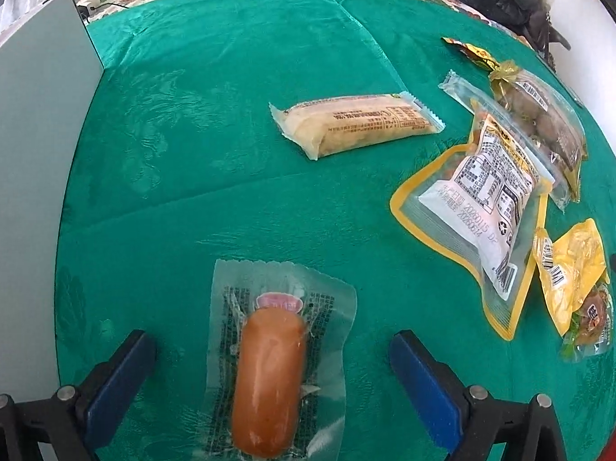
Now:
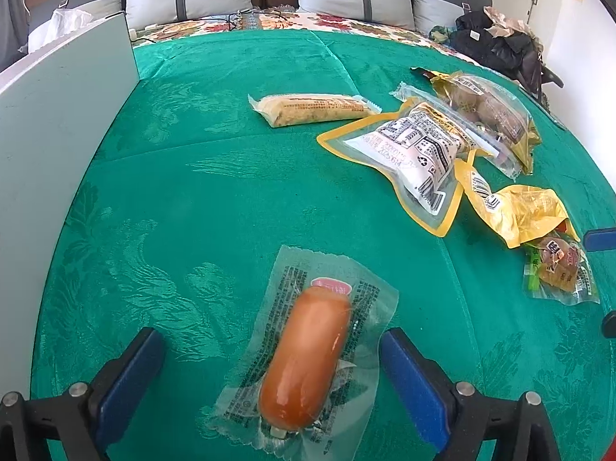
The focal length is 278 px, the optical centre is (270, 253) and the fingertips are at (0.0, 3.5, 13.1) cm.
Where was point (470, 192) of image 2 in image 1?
[541, 268]
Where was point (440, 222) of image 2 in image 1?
[510, 314]
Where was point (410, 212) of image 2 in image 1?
[488, 311]
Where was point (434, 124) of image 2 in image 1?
[509, 160]
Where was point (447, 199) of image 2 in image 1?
[518, 276]
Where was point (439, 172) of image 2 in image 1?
[513, 236]
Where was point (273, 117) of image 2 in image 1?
[313, 146]
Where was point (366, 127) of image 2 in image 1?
[439, 170]
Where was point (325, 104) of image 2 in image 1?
[382, 122]
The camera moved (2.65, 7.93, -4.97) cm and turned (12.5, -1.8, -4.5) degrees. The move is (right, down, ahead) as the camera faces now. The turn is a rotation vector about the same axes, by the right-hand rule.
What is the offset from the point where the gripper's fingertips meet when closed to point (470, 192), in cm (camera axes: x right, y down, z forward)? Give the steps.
Match in image 1: (541, 268)
Lens distortion: too large to triangulate
Depth: about 13.6 cm
Right of the camera: about 12.4 cm
Down from the camera: about -3.8 cm
From the fingertips = (right, down, depth) - fingertips = (12.4, -3.8, 13.6) - (0.0, 3.5, 13.1) = (12.4, -7.3, 0.5) cm
If I closed now, would that point be between the fingertips? no
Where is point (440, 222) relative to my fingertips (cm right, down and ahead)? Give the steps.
Match in image 1: (510, 314)
Lens distortion: too large to triangulate
Depth: about 13.6 cm
Right of the camera: about 9.7 cm
Down from the camera: about -1.8 cm
From the fingertips = (right, down, depth) - fingertips = (9.7, -1.8, 13.6) - (0.0, 3.5, 13.1) = (9.7, -5.3, 0.5) cm
If I closed now, would that point be between the fingertips? no
